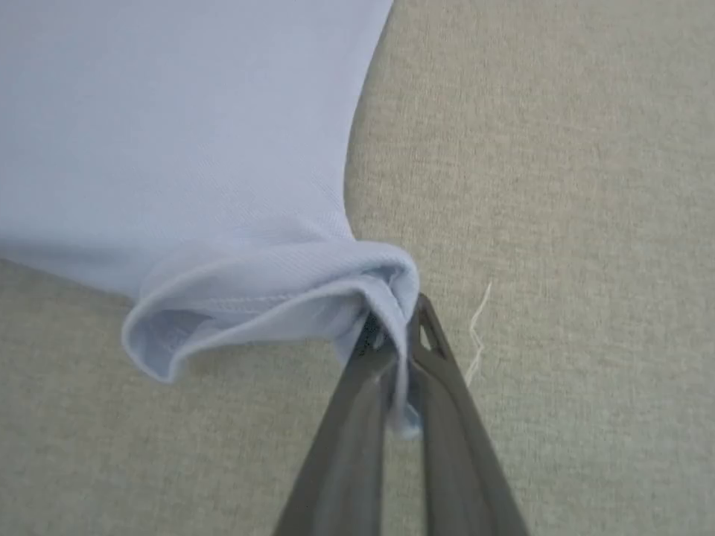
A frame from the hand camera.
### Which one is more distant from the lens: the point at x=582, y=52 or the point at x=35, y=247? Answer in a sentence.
The point at x=582, y=52 sits farther back.

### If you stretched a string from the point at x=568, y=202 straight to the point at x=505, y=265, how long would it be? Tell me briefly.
Estimated: 44 mm.

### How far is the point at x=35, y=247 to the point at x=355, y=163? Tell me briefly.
About 132 mm apart.

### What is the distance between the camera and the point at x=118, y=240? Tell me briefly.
About 145 mm from the camera.

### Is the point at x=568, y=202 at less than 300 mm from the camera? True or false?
true

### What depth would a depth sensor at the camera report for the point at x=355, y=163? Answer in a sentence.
Its depth is about 166 mm.

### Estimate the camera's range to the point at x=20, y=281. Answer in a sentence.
Its depth is about 155 mm.

